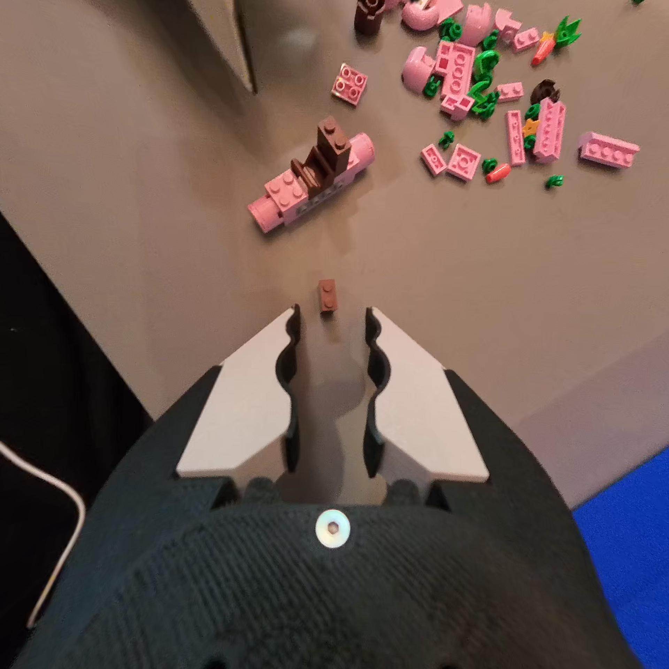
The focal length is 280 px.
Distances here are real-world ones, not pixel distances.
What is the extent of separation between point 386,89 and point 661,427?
0.278m

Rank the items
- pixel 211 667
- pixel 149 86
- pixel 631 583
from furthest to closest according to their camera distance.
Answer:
pixel 149 86
pixel 631 583
pixel 211 667

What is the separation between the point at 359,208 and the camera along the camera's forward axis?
165 millimetres

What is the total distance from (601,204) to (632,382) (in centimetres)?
11.7

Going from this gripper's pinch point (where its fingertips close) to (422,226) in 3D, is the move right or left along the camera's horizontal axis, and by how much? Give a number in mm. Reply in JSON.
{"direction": "right", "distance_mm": 53}

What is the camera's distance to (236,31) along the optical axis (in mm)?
101

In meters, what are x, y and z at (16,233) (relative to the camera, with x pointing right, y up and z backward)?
(-0.164, 0.052, -0.145)

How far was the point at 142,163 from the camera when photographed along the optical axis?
152 millimetres

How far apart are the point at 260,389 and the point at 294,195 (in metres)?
0.103

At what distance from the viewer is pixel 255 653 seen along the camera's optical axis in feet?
0.123

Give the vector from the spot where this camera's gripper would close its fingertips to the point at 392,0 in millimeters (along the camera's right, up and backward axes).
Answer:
(33, 175, -7)

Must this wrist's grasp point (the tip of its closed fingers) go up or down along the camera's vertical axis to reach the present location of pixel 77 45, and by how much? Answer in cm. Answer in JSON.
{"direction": "up", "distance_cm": 13.8}

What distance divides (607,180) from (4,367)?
35.5 cm

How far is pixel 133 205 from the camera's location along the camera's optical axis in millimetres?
151

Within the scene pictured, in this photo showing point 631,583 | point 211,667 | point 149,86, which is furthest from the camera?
point 149,86

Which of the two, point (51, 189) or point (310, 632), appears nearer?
point (310, 632)

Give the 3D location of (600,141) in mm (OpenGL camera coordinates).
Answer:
(162, 117, -171)

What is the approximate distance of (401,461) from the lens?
2.67 inches

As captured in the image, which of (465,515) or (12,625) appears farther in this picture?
(12,625)

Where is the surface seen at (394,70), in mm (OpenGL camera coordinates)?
(36, 156, -166)

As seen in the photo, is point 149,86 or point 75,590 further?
point 149,86

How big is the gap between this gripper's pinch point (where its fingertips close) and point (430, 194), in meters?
0.092

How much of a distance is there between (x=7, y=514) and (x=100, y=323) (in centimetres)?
9.3

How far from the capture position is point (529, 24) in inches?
6.87

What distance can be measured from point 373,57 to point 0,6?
0.194m

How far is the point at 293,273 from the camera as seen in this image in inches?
6.35

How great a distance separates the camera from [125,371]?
15.1 cm
